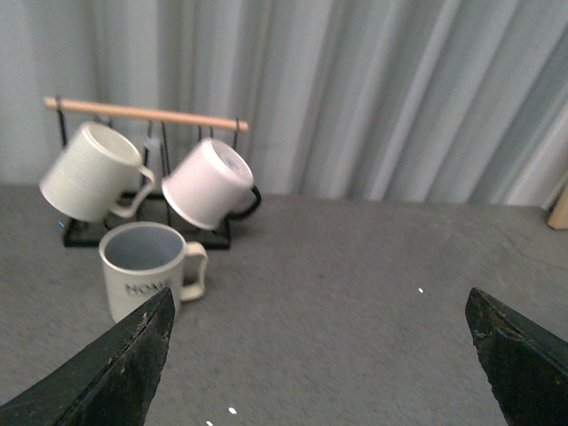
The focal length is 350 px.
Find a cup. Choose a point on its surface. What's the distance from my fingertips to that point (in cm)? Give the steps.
Where the fingertips would meet: at (312, 296), depth ~ 10.0 cm
Cup: at (143, 253), depth ~ 41.5 cm
Ahead = object depth - fingertip depth = 41.5 - 10.0 = 31.5 cm
Right of the fingertips ~ -17.4 cm
Down from the fingertips ~ 2.0 cm
Distance = sqrt(ahead**2 + right**2 + down**2) = sqrt(31.5**2 + (-17.4)**2 + 2.0**2) = 36.0 cm
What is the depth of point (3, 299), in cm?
38.6
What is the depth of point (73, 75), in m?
0.511
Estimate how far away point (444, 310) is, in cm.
52.3
